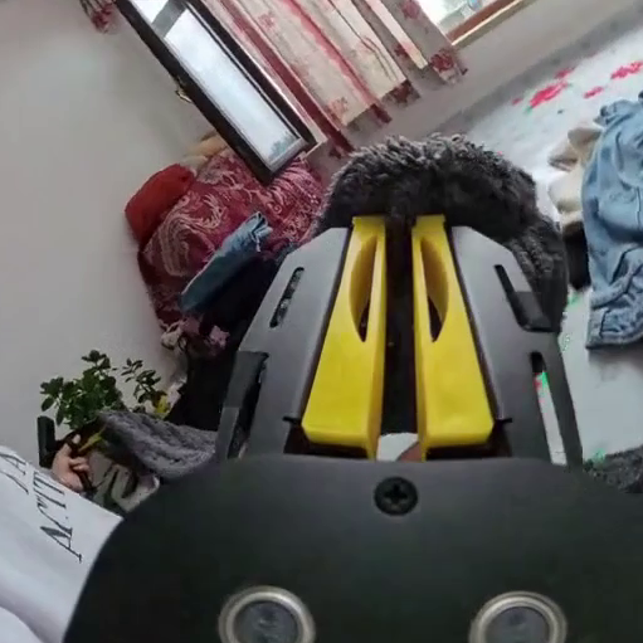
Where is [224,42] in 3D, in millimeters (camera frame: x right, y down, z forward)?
(-700, -1680, 1735)

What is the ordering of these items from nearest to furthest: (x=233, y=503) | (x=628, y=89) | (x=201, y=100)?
(x=233, y=503), (x=628, y=89), (x=201, y=100)

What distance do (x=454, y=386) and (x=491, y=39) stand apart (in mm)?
1830

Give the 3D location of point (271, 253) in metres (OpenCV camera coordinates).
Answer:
(-0.162, -0.209, 1.111)

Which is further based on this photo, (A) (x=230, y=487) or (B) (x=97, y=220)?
(B) (x=97, y=220)

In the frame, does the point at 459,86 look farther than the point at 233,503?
Yes

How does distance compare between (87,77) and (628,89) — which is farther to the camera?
(87,77)

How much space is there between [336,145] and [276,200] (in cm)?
49.3

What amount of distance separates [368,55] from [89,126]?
5.467ft

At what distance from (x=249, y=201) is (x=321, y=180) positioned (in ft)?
1.779

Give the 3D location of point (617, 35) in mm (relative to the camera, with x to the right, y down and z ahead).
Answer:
(1259, -1152, 801)

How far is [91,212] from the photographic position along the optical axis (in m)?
1.613

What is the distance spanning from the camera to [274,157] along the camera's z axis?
1.859 m

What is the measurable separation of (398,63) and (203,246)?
127.1 cm

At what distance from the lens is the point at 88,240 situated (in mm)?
1580

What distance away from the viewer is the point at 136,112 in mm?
1916

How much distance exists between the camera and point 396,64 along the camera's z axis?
1384 millimetres

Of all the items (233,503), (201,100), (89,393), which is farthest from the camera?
(201,100)

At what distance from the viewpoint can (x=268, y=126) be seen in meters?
1.889

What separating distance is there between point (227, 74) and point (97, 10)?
4.155 ft

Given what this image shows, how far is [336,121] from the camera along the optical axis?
174.8 cm

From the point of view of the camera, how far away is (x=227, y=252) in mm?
1038

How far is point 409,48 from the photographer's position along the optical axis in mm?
1295
